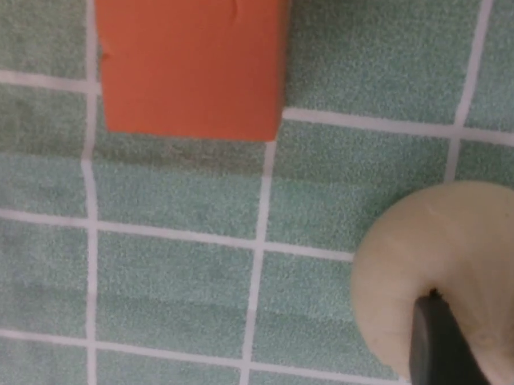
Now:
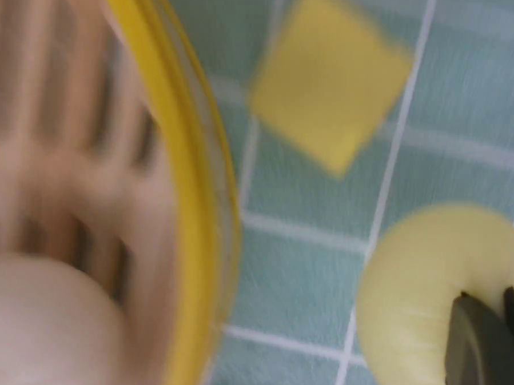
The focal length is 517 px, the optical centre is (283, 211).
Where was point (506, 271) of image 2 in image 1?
moved
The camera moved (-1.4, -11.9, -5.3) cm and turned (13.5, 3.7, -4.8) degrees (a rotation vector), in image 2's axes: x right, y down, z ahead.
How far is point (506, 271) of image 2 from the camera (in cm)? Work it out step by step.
Match in image 1: it moved, so can't triangulate
Estimated depth ≈ 11.5 cm
